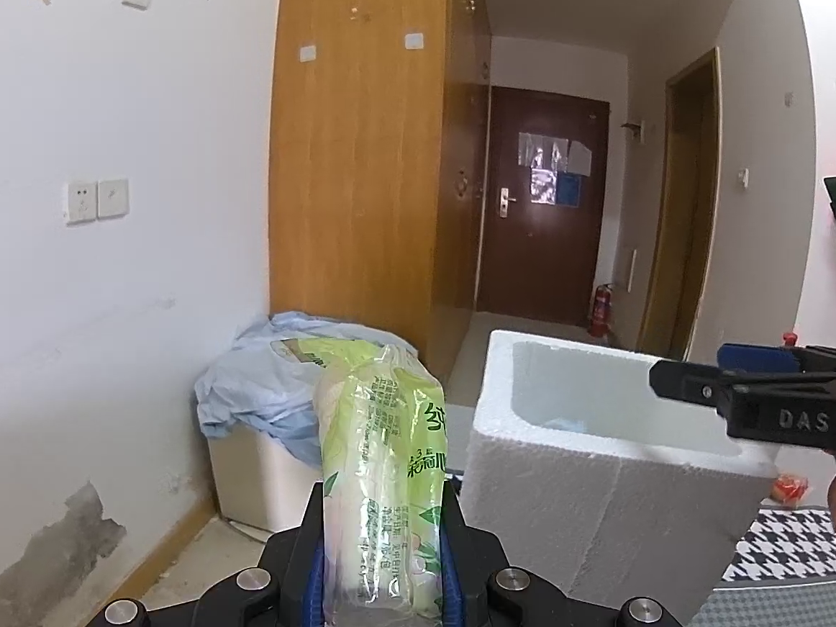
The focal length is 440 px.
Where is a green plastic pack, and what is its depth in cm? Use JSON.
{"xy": [379, 403], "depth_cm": 11.6}
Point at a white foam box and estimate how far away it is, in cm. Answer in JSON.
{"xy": [627, 497], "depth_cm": 18.9}
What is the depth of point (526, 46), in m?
2.854
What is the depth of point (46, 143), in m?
0.571
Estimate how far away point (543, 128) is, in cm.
312.1
